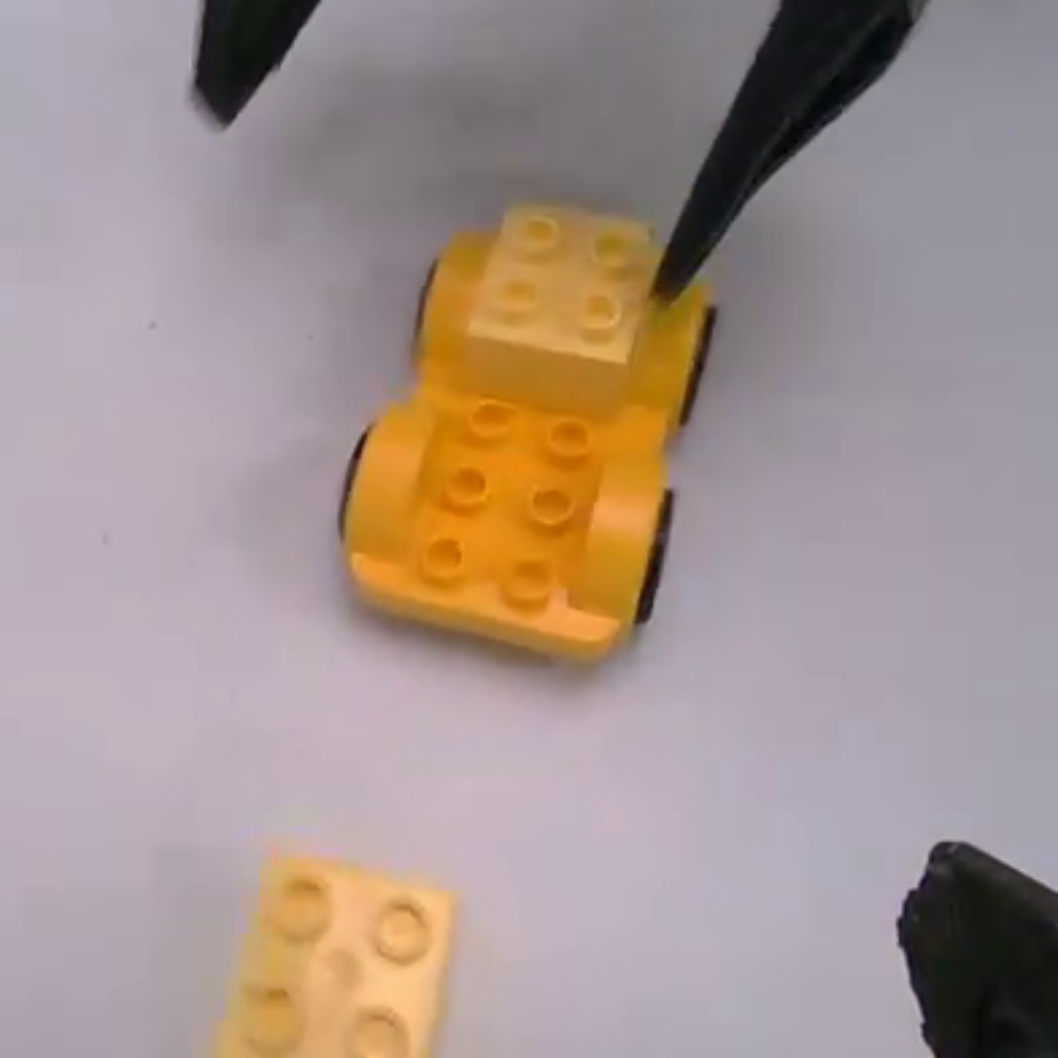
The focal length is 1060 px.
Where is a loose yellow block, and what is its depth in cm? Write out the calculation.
Position in the image: (327, 1002)
Edge pixels: (231, 997), (436, 1033)
Size in pixels = sqrt((436 - 231)^2 + (1033 - 997)^2) = 208 px
Physical size: about 3.1 cm
Distance = focal length * physical size / size in pixels = 1060 * 3.1 / 208 = 15.8 cm
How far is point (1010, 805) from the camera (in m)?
0.189
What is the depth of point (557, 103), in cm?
28.8
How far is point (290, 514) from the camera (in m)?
0.227
